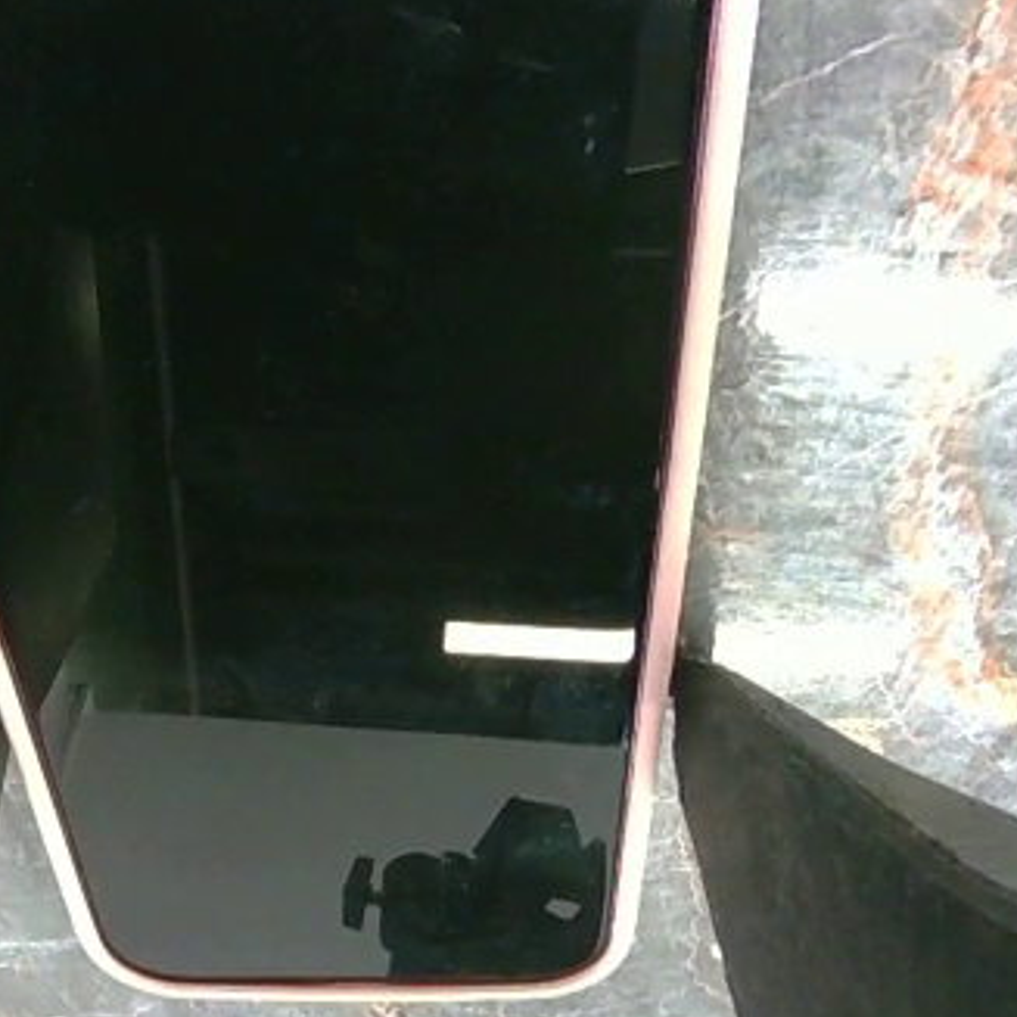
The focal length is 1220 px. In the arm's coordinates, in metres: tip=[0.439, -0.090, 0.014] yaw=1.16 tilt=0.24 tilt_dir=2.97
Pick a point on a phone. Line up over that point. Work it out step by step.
Phone: pixel (275, 113)
Going straight down, the gripper lands at: (339, 682)
Error right in the picture ≈ -0.004 m
Error up in the picture ≈ 0.072 m
Picture right, in the arm's axes = (cos(yaw), sin(yaw)) = (cos(1.16), sin(1.16)) = (0.399, 0.917)
Picture up, in the arm's axes = (-sin(yaw), cos(yaw)) = (-0.917, 0.399)
Move = error right × picture right + error up × picture up = -0.004 × (0.399, 0.917) + 0.072 × (-0.917, 0.399) = (-0.068, 0.025) m
Target = tip + move = (0.439, -0.090) + (-0.068, 0.025) = (0.371, -0.065) m
Length of the move = √((-0.068)² + 0.025²) = 0.072 m
Lined up before moving (within 0.02 m)? 0.072 ≥ 0.02, so no
